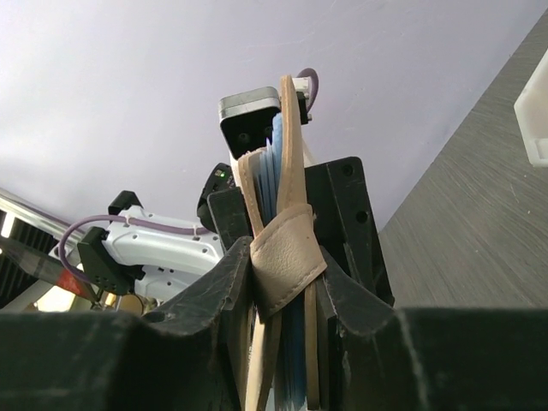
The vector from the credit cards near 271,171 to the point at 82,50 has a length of 73.5 centimeters.
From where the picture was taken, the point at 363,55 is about 66.9 centimeters away.
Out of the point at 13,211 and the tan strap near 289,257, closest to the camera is the tan strap near 289,257.
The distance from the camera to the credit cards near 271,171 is 13.1 centimeters.
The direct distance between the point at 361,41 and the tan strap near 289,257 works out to 64.9 centimeters.
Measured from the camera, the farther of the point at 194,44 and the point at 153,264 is the point at 194,44.
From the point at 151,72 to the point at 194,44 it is 10.0 centimeters.
